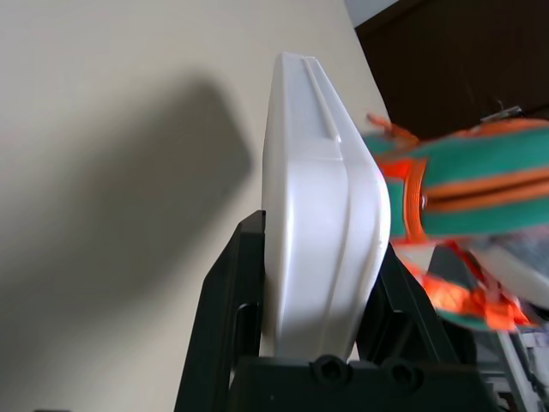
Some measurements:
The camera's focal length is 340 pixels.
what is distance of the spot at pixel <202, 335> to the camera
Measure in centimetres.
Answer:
About 7.2 cm.
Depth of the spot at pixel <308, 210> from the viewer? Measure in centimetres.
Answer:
About 7.5 cm.
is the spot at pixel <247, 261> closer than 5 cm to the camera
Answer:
No.
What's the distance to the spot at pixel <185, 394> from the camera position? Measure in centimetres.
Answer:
About 6.1 cm.
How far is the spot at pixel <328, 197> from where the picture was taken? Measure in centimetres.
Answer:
About 7.6 cm.
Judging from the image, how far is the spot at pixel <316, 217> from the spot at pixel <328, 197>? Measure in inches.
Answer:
About 0.2 in.
